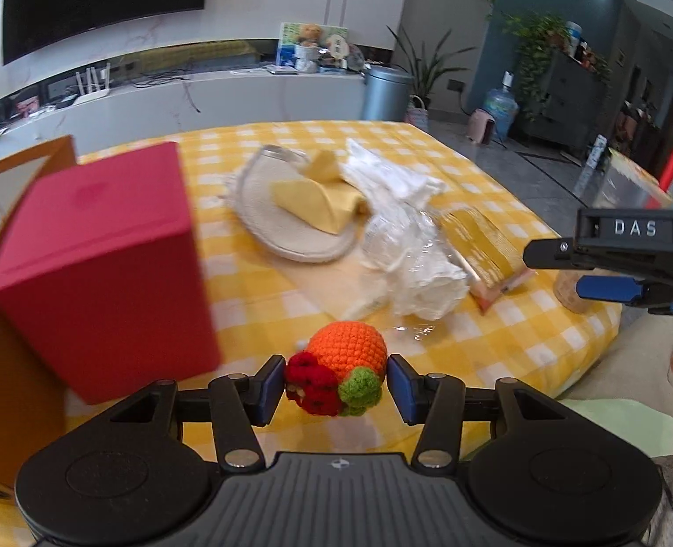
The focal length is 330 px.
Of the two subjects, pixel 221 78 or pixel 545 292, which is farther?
pixel 221 78

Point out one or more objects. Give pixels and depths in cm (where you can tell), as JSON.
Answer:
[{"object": "yellow snack packet", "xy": [484, 250], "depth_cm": 28.5}, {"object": "orange panel", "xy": [16, 387]}, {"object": "red box", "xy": [96, 272], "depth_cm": 11.7}, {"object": "crocheted toy", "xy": [338, 369]}, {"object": "folded yellow cloth", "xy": [321, 202], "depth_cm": 29.9}]

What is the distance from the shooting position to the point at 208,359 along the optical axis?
0.626 ft

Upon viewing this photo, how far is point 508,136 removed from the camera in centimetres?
231.4

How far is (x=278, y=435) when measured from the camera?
17.7 cm

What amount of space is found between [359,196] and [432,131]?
1881 millimetres

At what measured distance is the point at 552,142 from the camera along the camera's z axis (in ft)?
8.289

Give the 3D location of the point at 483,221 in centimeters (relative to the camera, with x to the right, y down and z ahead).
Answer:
(14.5, -5.2, 30.3)

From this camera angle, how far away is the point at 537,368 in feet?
0.755

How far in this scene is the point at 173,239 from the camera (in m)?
0.127

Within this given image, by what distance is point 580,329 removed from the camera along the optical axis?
0.878ft

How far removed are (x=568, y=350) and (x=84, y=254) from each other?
1.180 feet

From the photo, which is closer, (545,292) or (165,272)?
(165,272)

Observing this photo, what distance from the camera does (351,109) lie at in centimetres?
163.4

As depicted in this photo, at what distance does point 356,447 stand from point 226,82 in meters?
1.585

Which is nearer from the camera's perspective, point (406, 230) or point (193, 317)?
point (193, 317)

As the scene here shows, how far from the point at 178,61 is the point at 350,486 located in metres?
1.867

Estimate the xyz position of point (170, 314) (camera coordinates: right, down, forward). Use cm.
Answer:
(-8.5, 2.0, 15.4)
